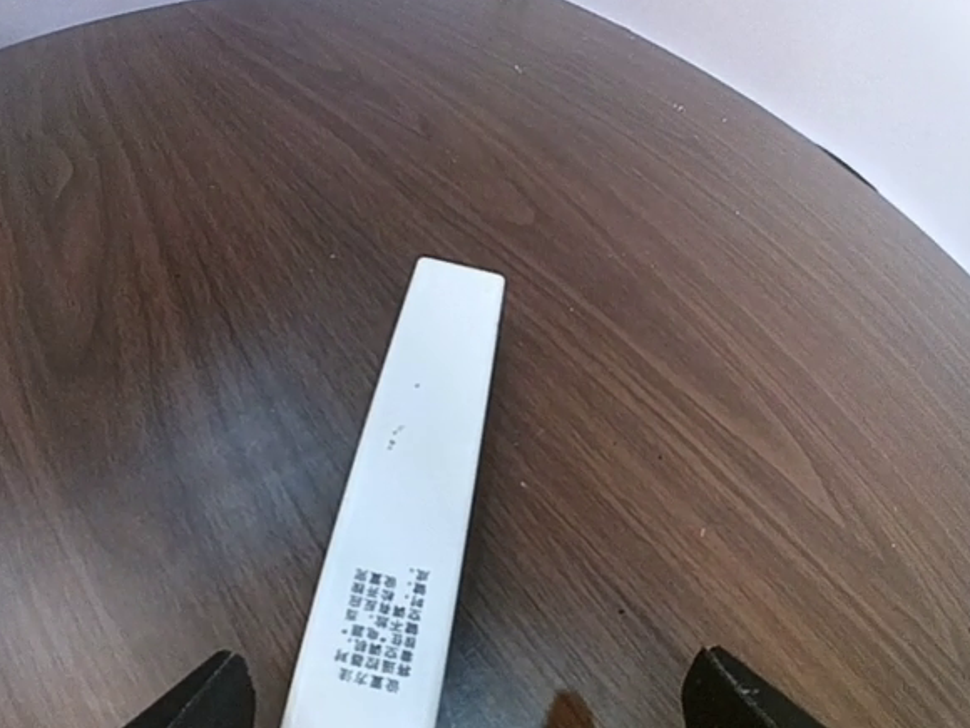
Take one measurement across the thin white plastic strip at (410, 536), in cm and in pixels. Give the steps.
True span ≈ 2.8 cm
Edge pixels: (336, 521), (464, 548)
Span in pixels = √((464 − 336)² + (548 − 521)²) = 131 px
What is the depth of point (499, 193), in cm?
25.6
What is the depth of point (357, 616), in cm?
10.5
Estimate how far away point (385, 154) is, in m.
0.261
